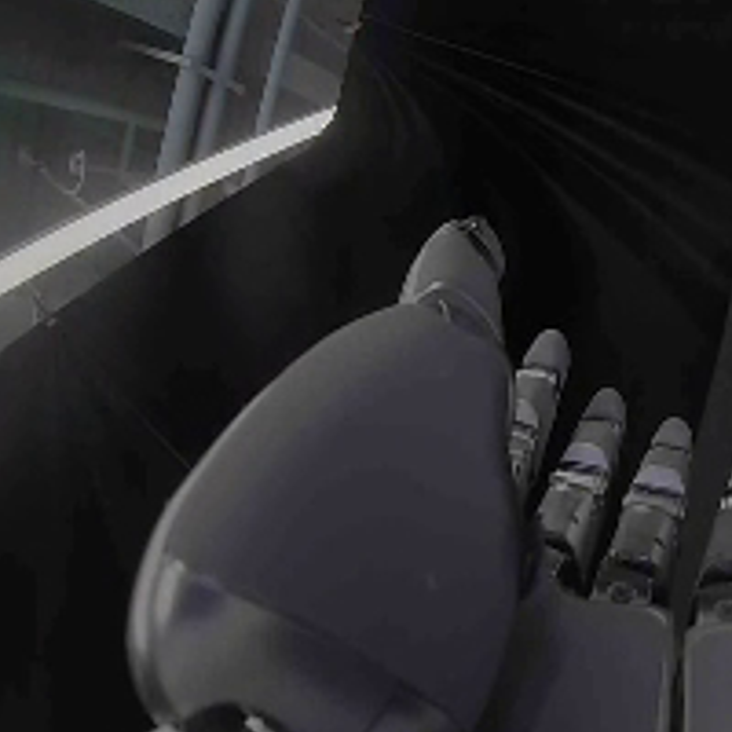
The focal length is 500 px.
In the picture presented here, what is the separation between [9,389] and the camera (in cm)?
77.2

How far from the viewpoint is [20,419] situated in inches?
29.19

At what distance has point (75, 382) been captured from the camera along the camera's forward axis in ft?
2.618

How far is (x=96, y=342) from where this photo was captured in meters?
0.858
